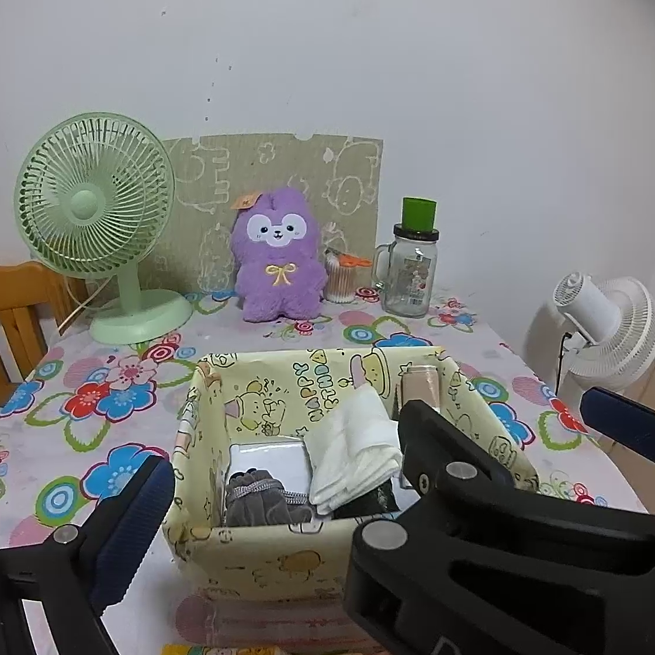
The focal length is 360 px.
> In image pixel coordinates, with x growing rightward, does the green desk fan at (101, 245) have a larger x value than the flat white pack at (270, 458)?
No.
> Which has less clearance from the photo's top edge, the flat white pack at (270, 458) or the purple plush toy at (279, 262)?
The purple plush toy.
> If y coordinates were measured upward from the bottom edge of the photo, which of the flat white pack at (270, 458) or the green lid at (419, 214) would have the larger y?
The green lid.
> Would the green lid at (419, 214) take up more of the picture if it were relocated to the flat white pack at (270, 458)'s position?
Yes.
